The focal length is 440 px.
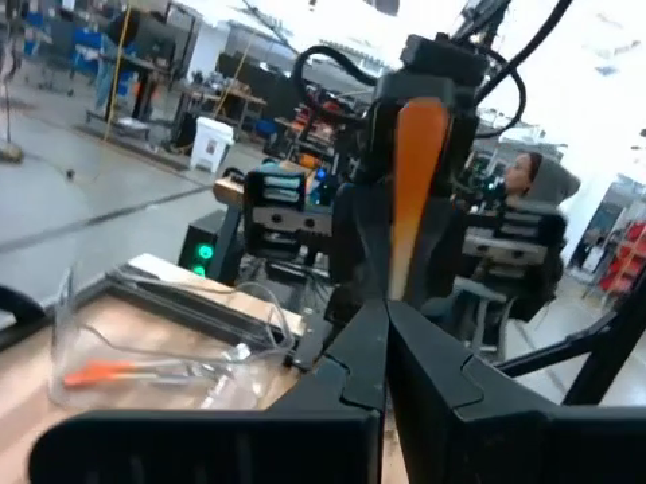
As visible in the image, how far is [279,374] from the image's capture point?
64.1cm

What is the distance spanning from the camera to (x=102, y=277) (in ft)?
2.27

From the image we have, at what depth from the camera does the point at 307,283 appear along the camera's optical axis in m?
2.69

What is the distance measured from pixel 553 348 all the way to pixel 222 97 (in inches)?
206.15

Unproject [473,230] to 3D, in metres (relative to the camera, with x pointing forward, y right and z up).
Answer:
(0.257, 0.090, 0.007)

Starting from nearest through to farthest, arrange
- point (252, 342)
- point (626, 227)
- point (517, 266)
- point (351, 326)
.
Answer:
point (351, 326)
point (517, 266)
point (252, 342)
point (626, 227)

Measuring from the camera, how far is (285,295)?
8.639 ft

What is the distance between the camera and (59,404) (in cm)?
45.9

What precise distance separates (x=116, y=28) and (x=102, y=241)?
342.6cm

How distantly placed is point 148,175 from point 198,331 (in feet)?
14.48

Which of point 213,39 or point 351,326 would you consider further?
point 213,39

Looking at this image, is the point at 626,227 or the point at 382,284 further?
the point at 626,227

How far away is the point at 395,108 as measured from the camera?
0.782ft

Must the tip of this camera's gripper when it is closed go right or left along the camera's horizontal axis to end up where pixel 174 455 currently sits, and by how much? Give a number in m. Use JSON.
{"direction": "left", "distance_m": 0.029}

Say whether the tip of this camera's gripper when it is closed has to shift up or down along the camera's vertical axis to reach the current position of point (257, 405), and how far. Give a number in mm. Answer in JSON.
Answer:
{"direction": "down", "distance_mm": 190}

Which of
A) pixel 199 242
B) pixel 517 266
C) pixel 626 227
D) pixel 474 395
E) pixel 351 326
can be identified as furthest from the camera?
pixel 626 227

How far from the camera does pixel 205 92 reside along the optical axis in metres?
5.28

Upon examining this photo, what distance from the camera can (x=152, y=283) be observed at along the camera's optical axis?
72.7 cm

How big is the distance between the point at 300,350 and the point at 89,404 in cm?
30.0

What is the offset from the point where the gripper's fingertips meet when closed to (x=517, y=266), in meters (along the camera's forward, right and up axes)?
(0.149, 0.102, 0.005)

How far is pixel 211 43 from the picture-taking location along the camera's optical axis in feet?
16.86

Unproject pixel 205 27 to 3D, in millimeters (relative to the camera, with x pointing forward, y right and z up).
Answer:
(5098, -1353, 2475)

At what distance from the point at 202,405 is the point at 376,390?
521 millimetres

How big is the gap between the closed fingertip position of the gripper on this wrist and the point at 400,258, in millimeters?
100

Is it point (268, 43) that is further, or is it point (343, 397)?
point (268, 43)

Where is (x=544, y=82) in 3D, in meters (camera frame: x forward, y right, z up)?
(4.625, 2.423, 1.746)

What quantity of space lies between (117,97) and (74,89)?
2.214ft
